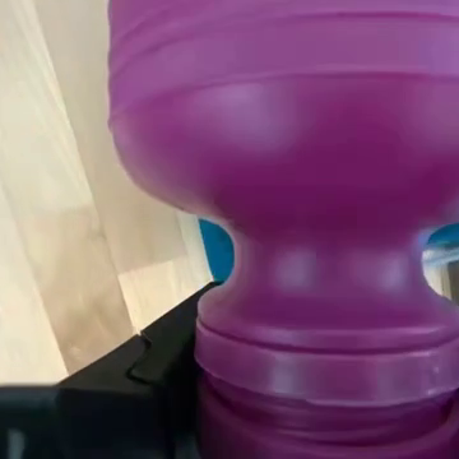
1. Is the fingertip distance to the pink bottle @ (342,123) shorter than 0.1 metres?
Yes
